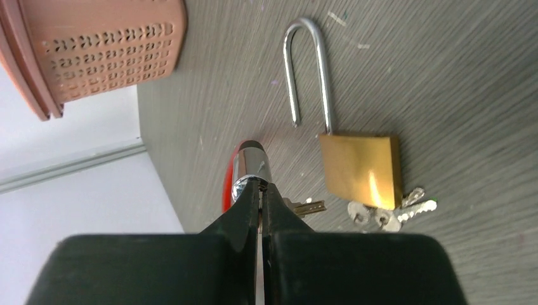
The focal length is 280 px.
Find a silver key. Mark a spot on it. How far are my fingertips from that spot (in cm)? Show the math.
Where the fingertips would meet: at (260, 189), depth ≈ 14.9 cm
Silver key: at (404, 214), depth ≈ 17.4 cm
Forward = object depth - fingertip depth = 17.4 - 14.9 = 2.5 cm
Right of the fingertips ≈ 9.2 cm
Down from the fingertips ≈ 1.9 cm
Distance = √(forward² + right² + down²) = √(2.5² + 9.2² + 1.9²) = 9.7 cm
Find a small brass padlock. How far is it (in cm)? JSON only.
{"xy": [361, 158], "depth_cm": 17.0}
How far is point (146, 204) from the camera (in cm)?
84.9
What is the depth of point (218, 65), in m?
0.315
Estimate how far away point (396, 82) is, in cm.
15.3
